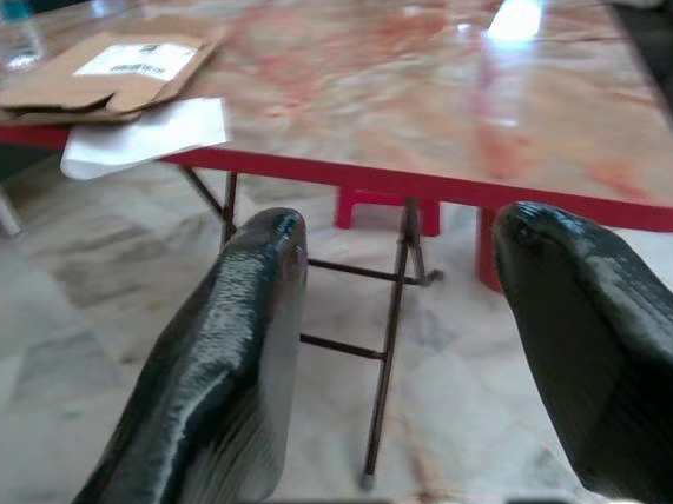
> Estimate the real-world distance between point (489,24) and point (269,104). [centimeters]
36.9cm
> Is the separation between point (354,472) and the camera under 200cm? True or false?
True
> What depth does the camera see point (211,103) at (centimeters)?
42.6cm
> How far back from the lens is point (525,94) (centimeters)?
41.7cm
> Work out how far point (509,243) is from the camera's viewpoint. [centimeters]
8.9cm
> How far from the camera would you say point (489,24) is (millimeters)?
622mm
